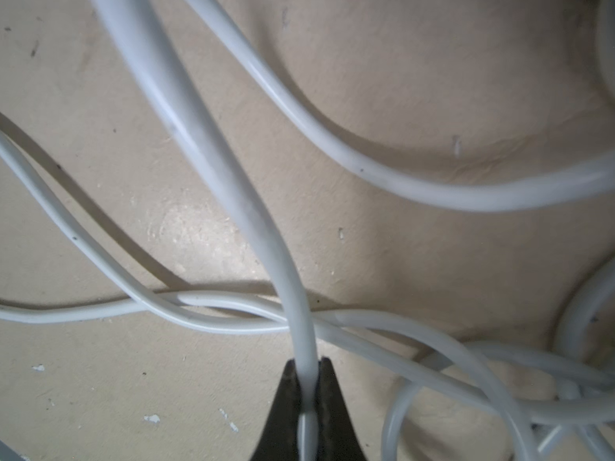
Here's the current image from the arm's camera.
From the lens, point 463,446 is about 12.4 cm away.
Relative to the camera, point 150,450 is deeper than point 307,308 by 8.6 cm.
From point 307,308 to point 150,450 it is 16.7 cm.
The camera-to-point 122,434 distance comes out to 16.6 cm.
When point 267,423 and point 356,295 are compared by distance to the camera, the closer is point 267,423.
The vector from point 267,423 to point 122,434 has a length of 16.0 cm.
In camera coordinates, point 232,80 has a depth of 10.9 cm.
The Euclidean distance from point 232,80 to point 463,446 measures 18.4 cm.
